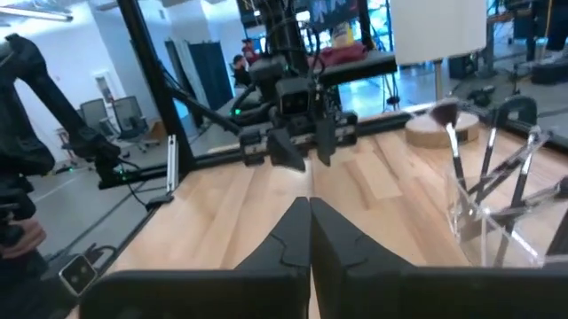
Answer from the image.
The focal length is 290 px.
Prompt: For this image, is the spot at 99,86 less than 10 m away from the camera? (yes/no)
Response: Yes.

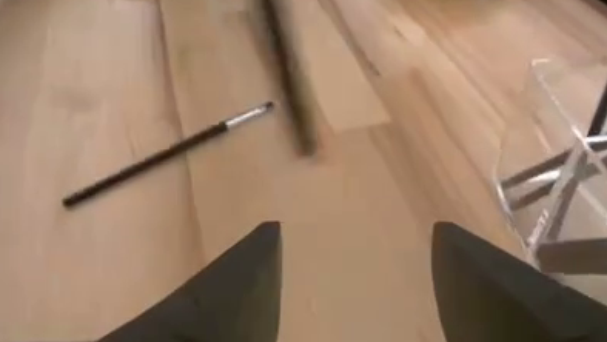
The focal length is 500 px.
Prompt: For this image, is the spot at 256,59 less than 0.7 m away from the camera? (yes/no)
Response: Yes.

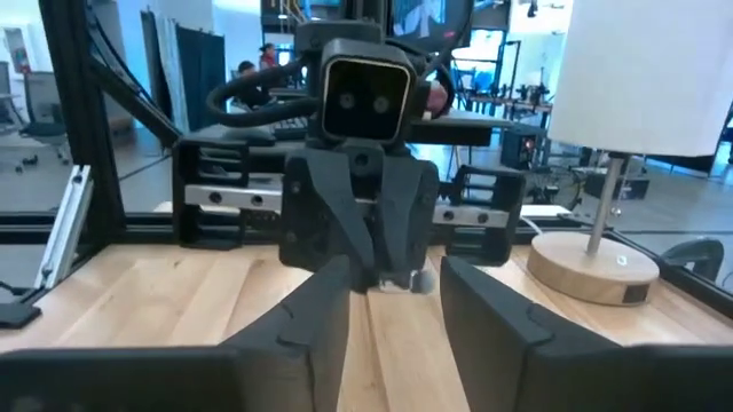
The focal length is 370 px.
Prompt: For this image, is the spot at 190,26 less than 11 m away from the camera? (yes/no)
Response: Yes.

